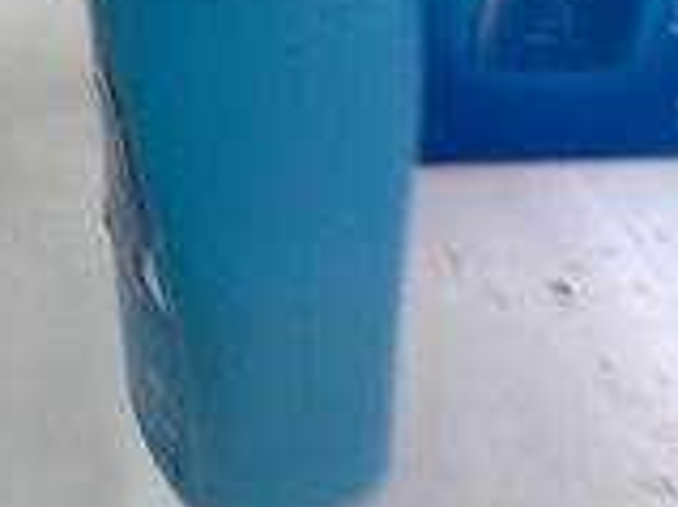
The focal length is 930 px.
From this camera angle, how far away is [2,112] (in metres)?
0.41

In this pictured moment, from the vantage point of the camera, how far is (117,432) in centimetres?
27.8

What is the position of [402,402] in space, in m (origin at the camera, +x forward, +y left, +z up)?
(0.293, -0.020, -0.048)

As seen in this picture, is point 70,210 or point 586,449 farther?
point 70,210

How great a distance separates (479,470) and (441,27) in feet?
0.57

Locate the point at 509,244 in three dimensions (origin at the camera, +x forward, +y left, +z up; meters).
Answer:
(0.359, -0.066, 0.003)

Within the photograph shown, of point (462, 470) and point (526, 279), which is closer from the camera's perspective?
point (462, 470)

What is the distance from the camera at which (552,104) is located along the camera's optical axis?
0.39m

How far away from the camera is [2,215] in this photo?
1.171ft

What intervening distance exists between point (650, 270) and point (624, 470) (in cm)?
10.2

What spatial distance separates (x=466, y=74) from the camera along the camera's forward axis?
0.37m

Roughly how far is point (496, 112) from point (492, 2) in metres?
0.05

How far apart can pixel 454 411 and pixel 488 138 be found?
145mm

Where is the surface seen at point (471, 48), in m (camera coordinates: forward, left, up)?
(0.367, -0.051, 0.079)

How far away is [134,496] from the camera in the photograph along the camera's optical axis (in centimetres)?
26.0

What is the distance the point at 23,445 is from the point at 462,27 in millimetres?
220

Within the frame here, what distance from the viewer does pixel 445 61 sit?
1.214ft

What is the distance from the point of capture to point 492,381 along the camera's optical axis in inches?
11.90

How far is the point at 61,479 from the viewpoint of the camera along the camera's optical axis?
26.3 centimetres

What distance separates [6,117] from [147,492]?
0.22 meters

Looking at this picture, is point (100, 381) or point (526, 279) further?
point (526, 279)
